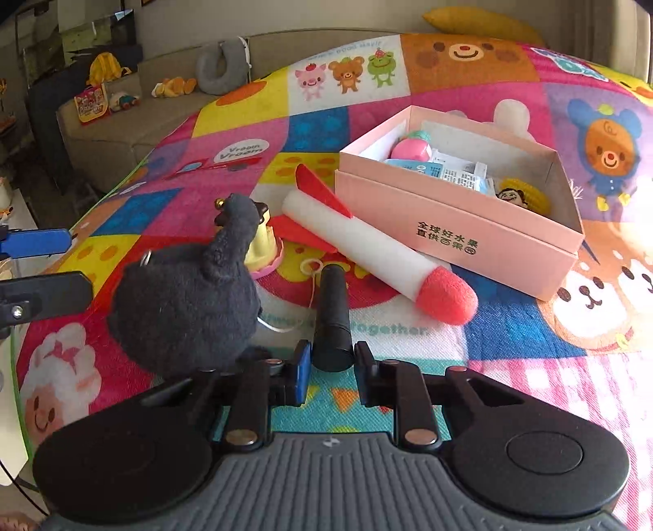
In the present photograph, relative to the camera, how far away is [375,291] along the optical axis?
0.214 metres

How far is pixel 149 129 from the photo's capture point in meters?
0.917

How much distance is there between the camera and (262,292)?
0.705ft

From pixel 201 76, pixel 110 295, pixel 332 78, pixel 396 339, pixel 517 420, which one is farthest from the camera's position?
pixel 201 76

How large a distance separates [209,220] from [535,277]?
293 mm

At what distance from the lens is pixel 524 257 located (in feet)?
0.621

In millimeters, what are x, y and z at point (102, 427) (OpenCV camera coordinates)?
(-51, 34, 49)

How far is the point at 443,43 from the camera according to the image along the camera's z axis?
33.4cm

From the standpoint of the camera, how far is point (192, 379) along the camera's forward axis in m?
0.082

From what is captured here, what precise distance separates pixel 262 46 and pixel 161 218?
1.199 metres

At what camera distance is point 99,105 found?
121.1cm

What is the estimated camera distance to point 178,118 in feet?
3.158

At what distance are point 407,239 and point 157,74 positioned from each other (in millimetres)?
1978

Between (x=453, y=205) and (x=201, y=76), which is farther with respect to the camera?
(x=201, y=76)

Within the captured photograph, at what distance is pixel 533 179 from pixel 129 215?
49.7cm

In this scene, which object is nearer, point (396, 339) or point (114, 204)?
point (396, 339)

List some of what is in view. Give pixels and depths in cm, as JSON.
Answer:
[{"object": "black tube", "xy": [333, 315], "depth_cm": 15.1}, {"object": "play mat", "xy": [531, 368], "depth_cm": 16.2}]

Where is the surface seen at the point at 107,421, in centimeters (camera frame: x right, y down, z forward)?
(-5.1, 3.4, 5.1)
